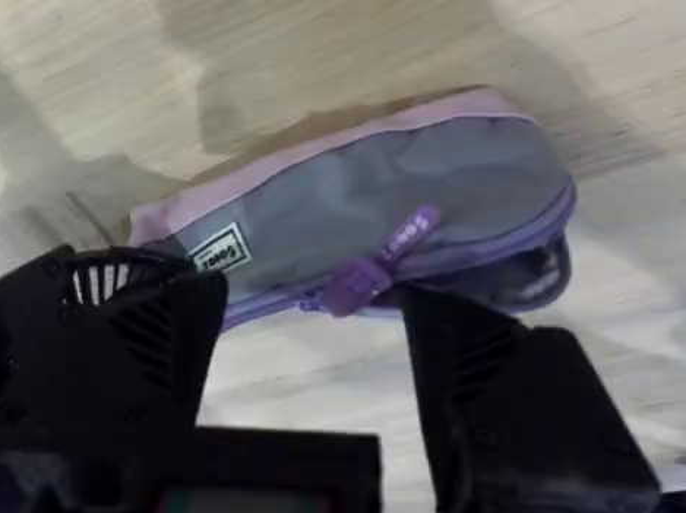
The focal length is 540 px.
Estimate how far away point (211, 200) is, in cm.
26.1
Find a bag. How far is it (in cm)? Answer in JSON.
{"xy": [424, 198], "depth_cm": 21.2}
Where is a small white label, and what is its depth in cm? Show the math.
Location: (220, 255)
Edge pixels: (210, 235), (227, 269)
Size in the image = √((227 - 210)² + (269 - 235)²) = 38 px
Physical size ≈ 1.9 cm
Distance = focal length · physical size / size in the image = 540 · 1.9 / 38 = 27.0 cm
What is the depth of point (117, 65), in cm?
26.0
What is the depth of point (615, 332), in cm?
35.0
